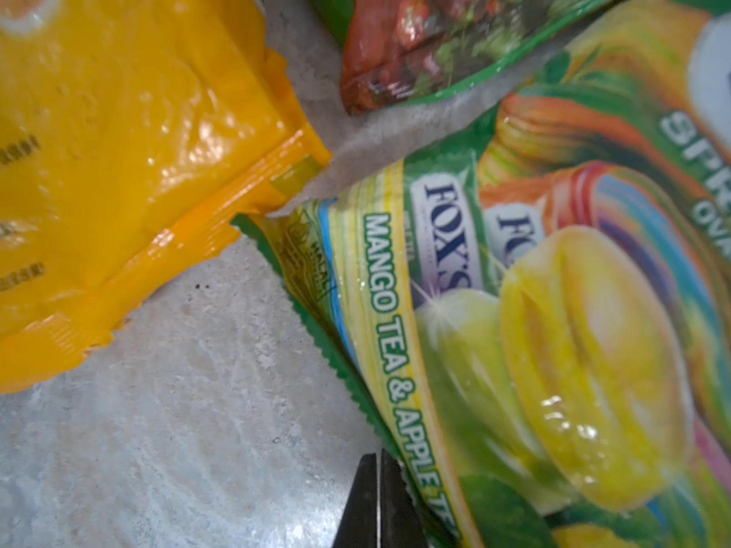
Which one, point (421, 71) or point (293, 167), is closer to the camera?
point (293, 167)

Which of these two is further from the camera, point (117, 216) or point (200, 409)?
point (200, 409)

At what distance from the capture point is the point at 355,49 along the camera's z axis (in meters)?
0.09

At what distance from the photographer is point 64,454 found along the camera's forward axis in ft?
0.41

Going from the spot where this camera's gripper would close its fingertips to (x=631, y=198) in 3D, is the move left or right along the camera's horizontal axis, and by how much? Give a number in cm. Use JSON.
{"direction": "right", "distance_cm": 5.2}

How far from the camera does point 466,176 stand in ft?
0.23

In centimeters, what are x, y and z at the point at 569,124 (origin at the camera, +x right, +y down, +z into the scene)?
(4.5, -3.1, 6.8)

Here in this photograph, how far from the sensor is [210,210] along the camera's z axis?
0.07 meters

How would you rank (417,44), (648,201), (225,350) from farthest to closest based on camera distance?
(225,350) > (417,44) > (648,201)

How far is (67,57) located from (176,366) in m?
0.09

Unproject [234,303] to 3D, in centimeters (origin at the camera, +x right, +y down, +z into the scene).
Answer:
(-4.7, 1.1, 11.3)

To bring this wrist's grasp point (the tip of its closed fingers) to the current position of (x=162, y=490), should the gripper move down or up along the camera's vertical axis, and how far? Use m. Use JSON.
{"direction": "down", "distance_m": 0.022}

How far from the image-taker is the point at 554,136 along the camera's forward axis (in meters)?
0.07

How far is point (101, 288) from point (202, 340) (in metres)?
0.04

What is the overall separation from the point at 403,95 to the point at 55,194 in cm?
9.4

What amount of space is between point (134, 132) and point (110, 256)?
0.03 metres

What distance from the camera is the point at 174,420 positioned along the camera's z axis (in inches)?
4.58

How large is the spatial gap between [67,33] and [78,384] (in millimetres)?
118

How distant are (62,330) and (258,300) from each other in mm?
52

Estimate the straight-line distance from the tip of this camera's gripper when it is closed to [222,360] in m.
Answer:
0.07

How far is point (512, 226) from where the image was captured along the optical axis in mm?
65

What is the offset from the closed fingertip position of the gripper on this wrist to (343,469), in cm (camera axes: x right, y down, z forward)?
(-1.0, 0.7, 1.2)

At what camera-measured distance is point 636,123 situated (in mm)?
64

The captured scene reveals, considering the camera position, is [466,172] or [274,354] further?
[274,354]

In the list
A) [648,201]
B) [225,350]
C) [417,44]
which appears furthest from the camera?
[225,350]

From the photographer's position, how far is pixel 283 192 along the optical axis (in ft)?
0.25

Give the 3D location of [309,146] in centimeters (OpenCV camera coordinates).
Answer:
(-1.2, -2.5, 6.8)
